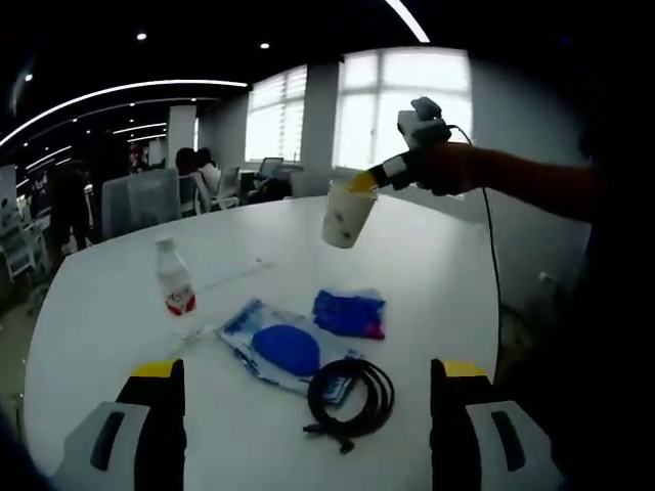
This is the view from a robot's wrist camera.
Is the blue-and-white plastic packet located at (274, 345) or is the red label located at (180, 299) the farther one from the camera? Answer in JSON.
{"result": "blue-and-white plastic packet"}
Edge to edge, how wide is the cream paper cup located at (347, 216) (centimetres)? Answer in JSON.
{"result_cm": 5.9}
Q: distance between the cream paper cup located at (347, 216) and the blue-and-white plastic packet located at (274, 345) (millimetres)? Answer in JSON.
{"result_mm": 213}
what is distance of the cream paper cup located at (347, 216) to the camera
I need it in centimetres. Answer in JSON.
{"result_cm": 28.2}
